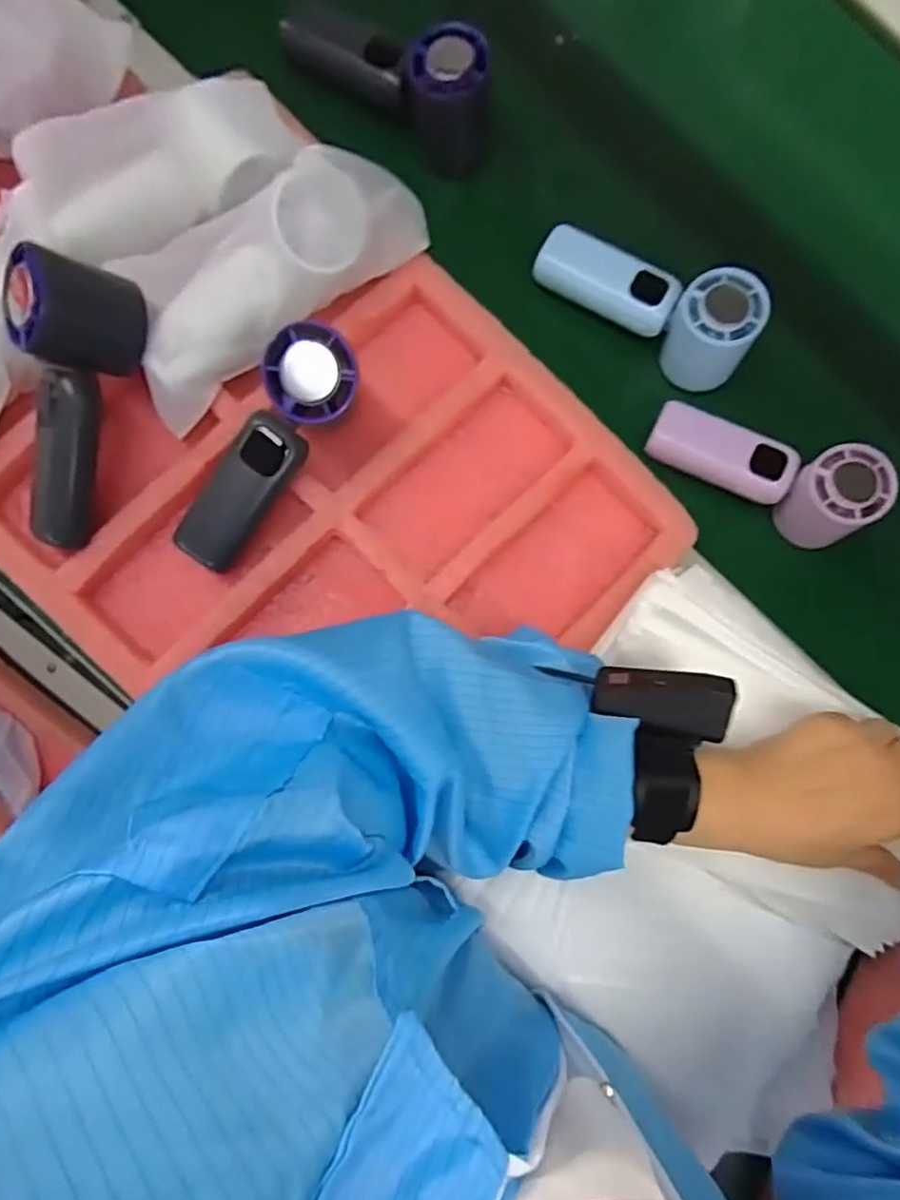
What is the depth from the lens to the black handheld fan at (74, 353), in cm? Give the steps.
Edges: (74, 259), (74, 552)
Real span parallel to the image plane: about 16.6 cm
Span in pixels = 552 - 259 = 293 px
Focal length: about 630 px
Depth = focal length * real span / span in pixels = 630 * 16.6 / 293 = 35.7 cm
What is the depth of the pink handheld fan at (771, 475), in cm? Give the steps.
Edges: (645, 447), (895, 504)
Real span parallel to the image plane: about 17.3 cm
Span in pixels = sqrt((895 - 645)^2 + (504 - 447)^2) = 256 px
Depth = focal length * real span / span in pixels = 630 * 17.3 / 256 = 42.6 cm
